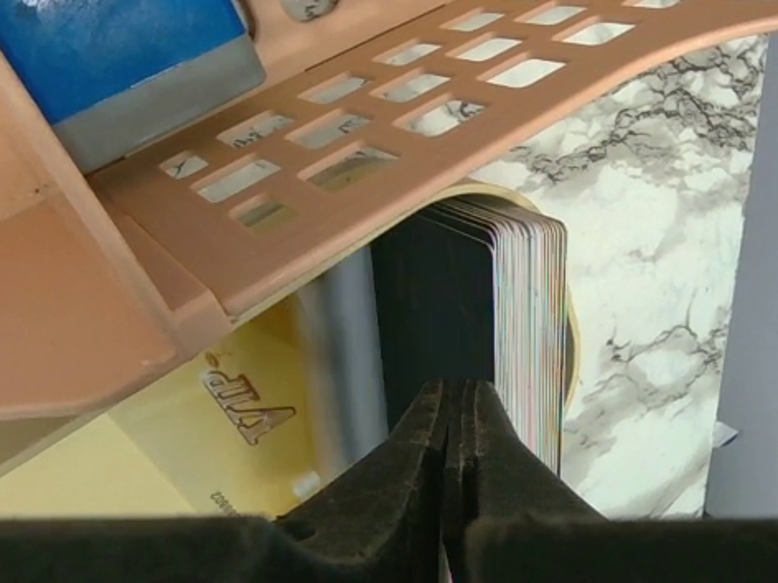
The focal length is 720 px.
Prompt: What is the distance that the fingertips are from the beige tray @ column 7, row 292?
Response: 0.08 meters

